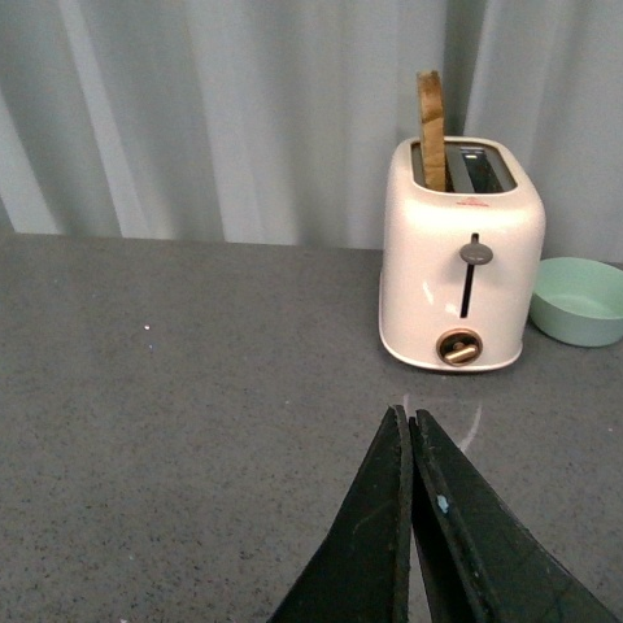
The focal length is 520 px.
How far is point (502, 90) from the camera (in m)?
0.571
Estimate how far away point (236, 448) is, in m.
0.406
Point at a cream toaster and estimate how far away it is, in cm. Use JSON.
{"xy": [464, 247], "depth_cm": 38.2}
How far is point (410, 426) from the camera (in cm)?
9.2
